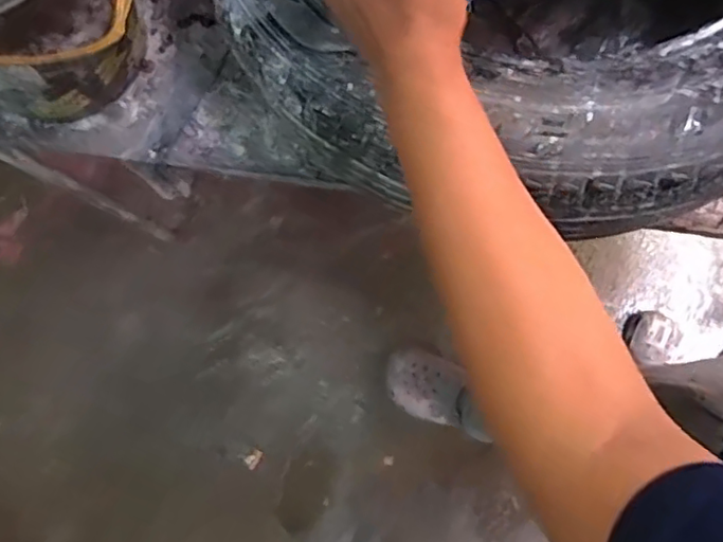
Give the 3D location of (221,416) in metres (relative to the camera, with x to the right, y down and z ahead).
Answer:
(-0.286, 0.294, 1.355)

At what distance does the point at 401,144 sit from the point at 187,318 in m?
1.09

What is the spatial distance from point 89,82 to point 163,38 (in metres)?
0.12

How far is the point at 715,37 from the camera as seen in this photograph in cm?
46.7

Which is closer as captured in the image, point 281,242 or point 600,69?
point 600,69

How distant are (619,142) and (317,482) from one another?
1.06m

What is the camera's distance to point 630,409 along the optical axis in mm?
322

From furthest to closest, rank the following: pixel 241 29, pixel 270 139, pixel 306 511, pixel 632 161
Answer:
pixel 306 511, pixel 270 139, pixel 241 29, pixel 632 161

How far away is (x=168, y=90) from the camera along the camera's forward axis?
0.72 metres

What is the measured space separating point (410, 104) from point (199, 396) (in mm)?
1114

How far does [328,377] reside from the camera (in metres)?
1.35

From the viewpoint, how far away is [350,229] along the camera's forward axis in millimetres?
1379

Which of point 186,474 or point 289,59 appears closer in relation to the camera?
point 289,59

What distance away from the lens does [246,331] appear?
4.551 ft

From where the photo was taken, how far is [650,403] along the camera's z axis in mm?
329

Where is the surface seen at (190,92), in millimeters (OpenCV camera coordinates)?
(-199, -209, 720)

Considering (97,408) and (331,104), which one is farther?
(97,408)

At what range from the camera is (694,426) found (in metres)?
0.57

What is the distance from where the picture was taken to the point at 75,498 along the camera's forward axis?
145.8 centimetres

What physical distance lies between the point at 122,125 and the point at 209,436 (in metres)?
0.80

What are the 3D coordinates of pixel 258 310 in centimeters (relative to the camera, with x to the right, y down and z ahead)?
(-22.1, 8.0, 139.2)

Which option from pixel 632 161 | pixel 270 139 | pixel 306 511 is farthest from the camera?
pixel 306 511

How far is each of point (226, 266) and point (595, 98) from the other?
1057 millimetres
